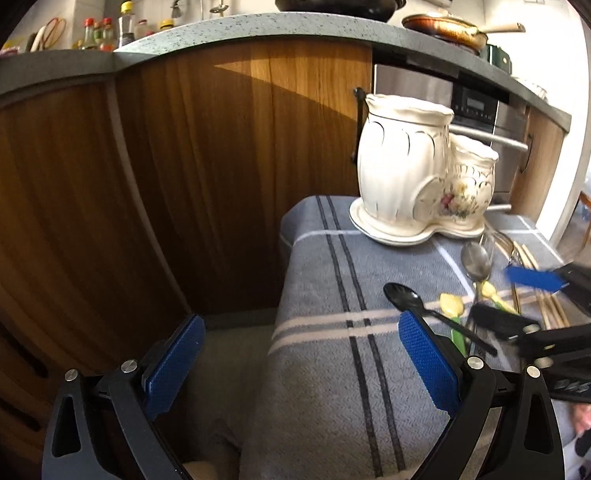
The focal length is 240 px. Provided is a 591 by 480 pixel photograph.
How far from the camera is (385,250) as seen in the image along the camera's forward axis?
0.803 feet

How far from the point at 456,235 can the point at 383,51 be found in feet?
1.30

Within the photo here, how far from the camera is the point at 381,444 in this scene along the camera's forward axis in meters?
0.10

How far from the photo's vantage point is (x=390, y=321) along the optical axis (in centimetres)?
17.6

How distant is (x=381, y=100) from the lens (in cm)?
16.9

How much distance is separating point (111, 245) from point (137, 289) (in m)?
0.11

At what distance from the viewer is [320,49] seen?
31.3 centimetres

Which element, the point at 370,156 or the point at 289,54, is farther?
the point at 289,54

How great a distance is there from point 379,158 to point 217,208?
0.35 meters

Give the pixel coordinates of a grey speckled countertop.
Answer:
(263,24)

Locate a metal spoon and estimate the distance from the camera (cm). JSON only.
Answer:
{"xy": [476, 259], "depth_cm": 19.9}

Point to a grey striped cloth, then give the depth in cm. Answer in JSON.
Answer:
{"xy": [342, 398], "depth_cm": 13.0}

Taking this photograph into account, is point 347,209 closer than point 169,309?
Yes

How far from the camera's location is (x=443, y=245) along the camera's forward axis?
0.25 meters

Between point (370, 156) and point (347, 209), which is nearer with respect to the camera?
point (370, 156)

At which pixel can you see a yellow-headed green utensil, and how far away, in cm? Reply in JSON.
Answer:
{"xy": [450, 303], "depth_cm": 17.9}

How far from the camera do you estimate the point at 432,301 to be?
0.19 metres

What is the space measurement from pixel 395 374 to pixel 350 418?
0.148 feet

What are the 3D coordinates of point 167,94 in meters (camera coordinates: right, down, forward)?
(-0.217, -0.246, 0.312)

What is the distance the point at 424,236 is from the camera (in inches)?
8.95

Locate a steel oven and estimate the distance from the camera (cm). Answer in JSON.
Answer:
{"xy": [483, 116], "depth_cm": 41.2}

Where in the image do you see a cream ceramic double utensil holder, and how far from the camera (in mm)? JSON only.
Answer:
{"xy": [413, 171], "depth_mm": 181}

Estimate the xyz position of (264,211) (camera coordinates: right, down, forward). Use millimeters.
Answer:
(-63, -59, 487)
